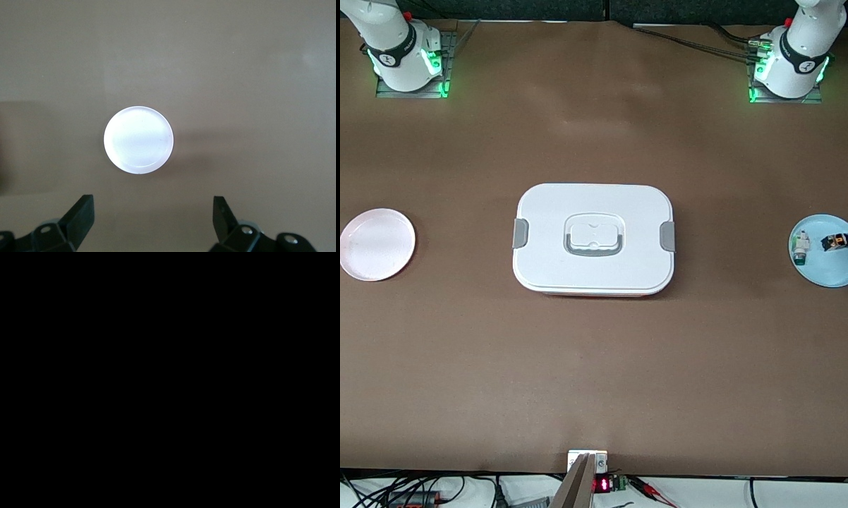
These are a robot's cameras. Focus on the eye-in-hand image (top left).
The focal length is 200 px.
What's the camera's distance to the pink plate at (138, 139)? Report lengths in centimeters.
It's 55.8 cm away.
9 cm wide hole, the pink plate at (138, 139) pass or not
no
